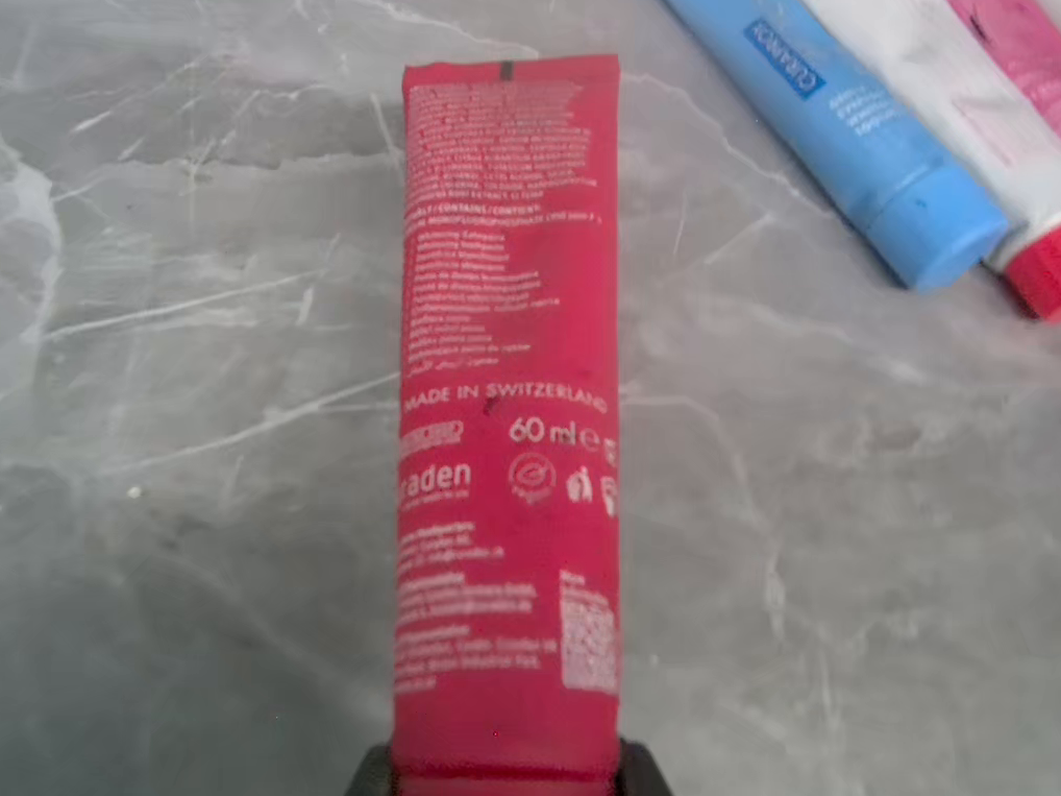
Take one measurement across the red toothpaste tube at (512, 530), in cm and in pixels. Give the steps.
Real size ≈ 3.0 cm
Edges: (398, 530), (617, 530)
Size in the image = 617 − 398 = 219 px
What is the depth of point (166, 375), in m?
0.179
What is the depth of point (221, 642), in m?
0.158
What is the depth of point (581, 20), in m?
0.238
